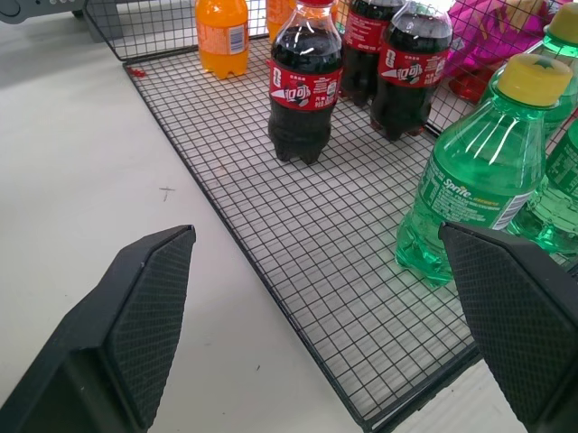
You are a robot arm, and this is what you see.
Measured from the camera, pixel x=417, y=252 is 257mm away.
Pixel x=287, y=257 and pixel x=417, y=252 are 98mm apart.
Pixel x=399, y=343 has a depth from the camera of 243mm.
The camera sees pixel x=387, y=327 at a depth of 251mm.
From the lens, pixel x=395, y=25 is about 309mm away.
